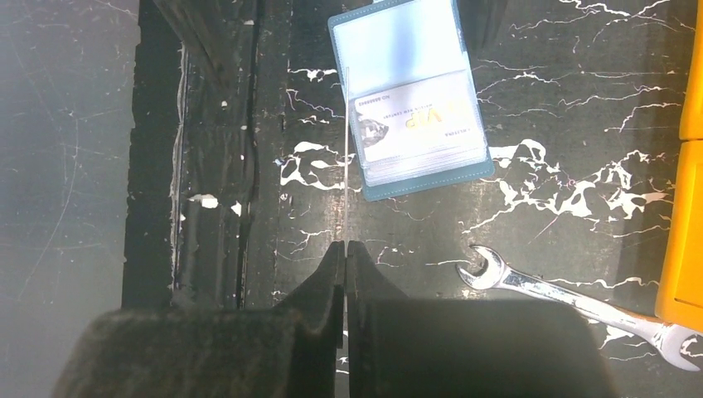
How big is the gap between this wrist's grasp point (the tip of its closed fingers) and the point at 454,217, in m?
0.167

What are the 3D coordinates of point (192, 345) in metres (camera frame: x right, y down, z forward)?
(-0.014, 0.012, 0.031)

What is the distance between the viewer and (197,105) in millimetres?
334

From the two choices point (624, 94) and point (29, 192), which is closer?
point (624, 94)

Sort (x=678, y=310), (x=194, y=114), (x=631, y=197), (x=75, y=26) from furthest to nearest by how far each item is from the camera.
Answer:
(x=75, y=26) > (x=194, y=114) > (x=631, y=197) > (x=678, y=310)

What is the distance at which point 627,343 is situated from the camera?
266mm

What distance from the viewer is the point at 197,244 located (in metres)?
0.335

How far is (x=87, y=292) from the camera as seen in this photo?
35.3cm

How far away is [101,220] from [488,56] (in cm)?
38.5

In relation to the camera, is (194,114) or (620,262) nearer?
(620,262)

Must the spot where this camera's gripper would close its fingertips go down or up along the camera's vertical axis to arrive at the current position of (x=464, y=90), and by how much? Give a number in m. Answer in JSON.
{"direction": "up", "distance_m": 0.103}

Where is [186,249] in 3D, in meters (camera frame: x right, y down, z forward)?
(-0.156, 0.044, 0.336)

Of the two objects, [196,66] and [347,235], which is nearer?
[347,235]

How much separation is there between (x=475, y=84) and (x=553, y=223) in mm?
125

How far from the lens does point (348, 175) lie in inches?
11.99

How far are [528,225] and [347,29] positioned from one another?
0.702 ft

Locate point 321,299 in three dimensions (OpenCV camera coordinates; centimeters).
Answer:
(-0.7, 2.2, 8.3)

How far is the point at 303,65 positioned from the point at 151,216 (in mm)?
201

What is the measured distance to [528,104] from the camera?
0.918 ft

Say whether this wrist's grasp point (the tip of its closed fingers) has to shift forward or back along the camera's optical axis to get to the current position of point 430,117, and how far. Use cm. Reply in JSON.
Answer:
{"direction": "forward", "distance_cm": 12.6}

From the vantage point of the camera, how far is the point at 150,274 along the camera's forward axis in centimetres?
33.9

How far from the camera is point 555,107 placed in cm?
27.6

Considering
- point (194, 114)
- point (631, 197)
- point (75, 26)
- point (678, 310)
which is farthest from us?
point (75, 26)

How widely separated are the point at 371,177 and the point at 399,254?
0.224 ft

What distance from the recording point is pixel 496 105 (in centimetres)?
28.4

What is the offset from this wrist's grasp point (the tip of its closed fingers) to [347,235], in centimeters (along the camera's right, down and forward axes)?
(0.4, 1.1, 15.6)
